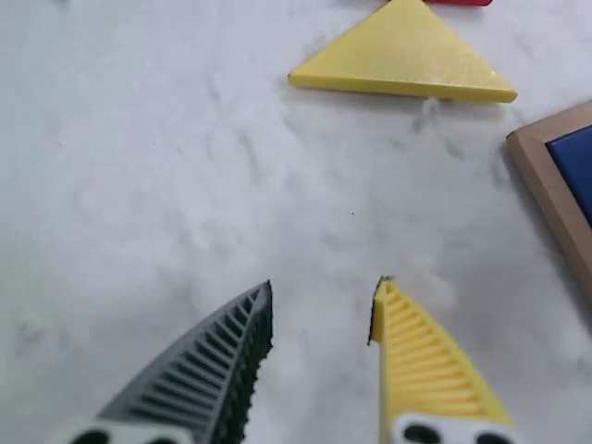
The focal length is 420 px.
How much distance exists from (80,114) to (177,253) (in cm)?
6.8

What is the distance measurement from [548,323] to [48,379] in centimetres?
18.7

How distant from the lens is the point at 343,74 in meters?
0.16

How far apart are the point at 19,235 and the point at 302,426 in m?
0.13

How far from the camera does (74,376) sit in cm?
15.9

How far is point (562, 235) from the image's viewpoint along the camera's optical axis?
0.15 meters

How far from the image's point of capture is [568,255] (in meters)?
0.15

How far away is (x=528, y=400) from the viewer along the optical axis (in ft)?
0.50

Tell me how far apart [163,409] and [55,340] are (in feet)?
0.33

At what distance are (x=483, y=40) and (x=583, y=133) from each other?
1.99 inches

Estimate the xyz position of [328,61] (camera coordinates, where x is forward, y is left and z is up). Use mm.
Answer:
(163, -16, 60)

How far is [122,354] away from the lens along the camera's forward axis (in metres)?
0.16

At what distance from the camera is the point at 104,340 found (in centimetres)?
16.0

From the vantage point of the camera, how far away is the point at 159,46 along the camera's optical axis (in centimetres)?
17.0

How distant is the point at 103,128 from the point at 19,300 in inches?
2.90

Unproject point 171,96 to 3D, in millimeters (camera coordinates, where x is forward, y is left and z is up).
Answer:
(168, 46, 48)

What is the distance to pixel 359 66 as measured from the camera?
162 mm

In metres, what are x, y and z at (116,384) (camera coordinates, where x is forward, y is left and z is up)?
(0.158, 0.064, -0.063)
